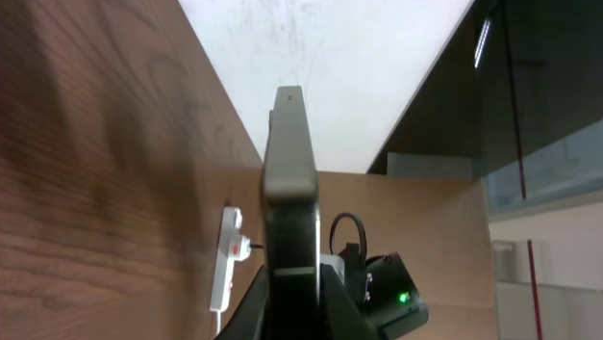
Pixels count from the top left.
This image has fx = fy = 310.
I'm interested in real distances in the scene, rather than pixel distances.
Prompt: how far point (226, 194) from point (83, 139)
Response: 42.5 cm

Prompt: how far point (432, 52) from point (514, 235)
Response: 311.9 cm

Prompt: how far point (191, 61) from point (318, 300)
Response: 44.9 cm

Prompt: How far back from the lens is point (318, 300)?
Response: 6.9 cm

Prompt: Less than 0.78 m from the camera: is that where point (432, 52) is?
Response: yes

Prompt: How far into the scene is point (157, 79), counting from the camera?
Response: 35.9 cm

